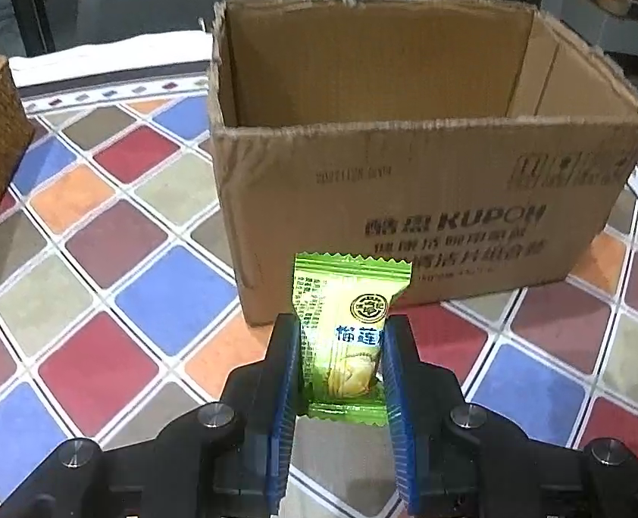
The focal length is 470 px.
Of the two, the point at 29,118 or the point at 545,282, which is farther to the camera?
the point at 29,118

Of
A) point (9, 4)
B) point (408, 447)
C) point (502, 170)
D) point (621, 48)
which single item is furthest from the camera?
point (621, 48)

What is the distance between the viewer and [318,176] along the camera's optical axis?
0.191 m

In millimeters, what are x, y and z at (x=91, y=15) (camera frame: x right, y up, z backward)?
(-333, 338, -543)

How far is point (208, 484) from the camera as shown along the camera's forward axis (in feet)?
0.217

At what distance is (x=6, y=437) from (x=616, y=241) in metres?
0.473

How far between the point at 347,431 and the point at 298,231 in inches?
4.57

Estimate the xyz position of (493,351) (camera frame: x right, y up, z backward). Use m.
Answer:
(0.110, -0.060, -0.278)

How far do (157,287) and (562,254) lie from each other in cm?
27.2

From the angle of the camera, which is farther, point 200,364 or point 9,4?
point 9,4

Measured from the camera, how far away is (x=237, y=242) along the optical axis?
8.70 inches

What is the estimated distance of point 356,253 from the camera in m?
0.238

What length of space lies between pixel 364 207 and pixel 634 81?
2.607m

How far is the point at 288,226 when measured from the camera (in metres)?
0.213

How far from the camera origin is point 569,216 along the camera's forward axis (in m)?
0.241

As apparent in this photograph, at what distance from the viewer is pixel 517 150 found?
193 mm

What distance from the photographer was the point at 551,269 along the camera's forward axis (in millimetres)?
290
